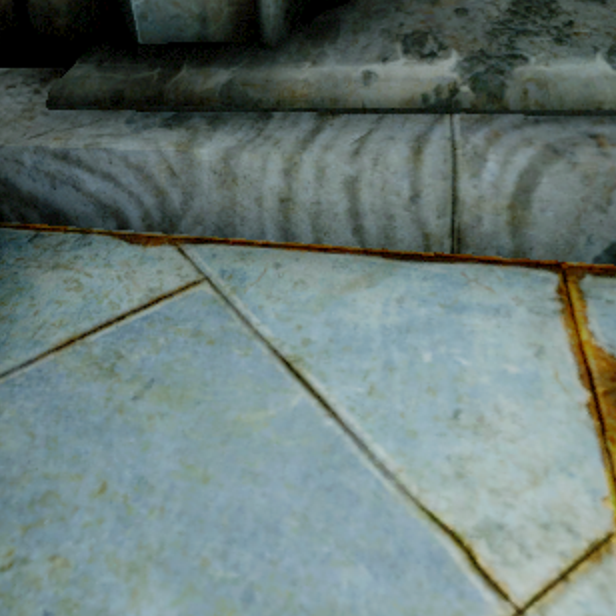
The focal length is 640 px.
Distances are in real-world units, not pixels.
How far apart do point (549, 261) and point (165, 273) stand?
50cm

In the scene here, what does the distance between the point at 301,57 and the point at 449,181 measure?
31 cm

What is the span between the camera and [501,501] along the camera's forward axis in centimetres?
67

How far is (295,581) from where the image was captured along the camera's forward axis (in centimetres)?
61

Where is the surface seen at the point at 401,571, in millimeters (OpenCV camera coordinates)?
(72, 221, 617)

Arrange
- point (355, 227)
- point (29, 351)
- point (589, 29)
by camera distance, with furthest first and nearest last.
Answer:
1. point (589, 29)
2. point (355, 227)
3. point (29, 351)

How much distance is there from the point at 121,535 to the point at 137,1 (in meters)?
0.80

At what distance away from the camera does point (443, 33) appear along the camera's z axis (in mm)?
983

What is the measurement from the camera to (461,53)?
0.93 metres

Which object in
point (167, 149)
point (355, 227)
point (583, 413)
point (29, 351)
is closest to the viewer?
point (583, 413)

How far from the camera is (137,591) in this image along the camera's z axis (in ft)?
1.95

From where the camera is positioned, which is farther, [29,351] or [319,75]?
[319,75]

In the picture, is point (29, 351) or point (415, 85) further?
point (415, 85)

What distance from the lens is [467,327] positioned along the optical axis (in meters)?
0.82

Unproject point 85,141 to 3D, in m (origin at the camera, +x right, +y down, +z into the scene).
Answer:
(-0.32, -0.24, 0.86)

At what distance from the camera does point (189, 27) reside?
3.26ft

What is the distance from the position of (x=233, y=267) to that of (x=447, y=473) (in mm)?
379

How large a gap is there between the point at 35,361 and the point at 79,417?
113 mm

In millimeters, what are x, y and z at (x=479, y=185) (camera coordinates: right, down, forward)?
(203, -156, 824)

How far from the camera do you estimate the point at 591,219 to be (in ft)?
2.76

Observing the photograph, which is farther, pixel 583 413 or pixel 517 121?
pixel 517 121

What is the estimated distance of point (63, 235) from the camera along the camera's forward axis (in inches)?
37.4

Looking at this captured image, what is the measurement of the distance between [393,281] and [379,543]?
345 mm
